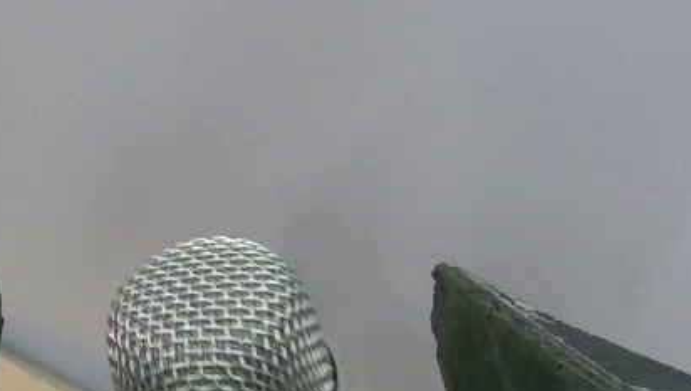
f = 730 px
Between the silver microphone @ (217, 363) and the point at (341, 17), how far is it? It's about 15.7cm.
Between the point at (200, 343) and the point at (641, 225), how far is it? It's about 18.4cm.
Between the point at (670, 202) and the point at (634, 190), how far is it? It's about 1.1cm.
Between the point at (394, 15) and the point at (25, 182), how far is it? It's about 26.6cm.
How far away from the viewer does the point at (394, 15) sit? That's 24.4cm.
